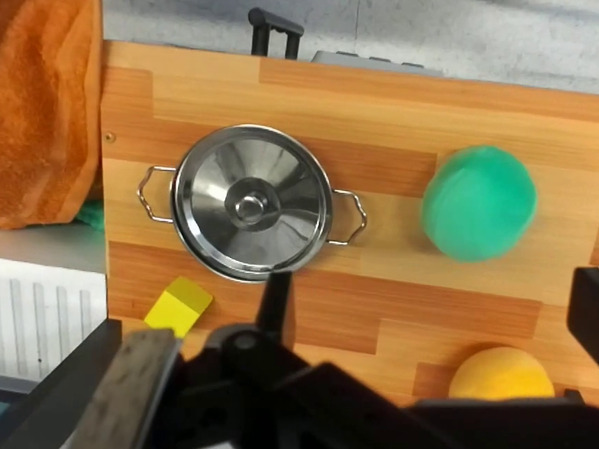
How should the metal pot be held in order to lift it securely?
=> By both side handles.
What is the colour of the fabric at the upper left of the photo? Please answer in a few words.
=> It is orange.
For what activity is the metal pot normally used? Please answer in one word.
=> Cooking
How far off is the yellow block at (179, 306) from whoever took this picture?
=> 35.4cm
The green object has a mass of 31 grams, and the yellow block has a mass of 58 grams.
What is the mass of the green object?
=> The mass of the green object is 31 grams.
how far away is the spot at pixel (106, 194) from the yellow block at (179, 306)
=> 9.8cm
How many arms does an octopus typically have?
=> An octopus typically has eight arms.
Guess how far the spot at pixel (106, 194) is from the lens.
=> 37.9cm
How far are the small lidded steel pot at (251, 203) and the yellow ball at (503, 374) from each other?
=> 19.8cm
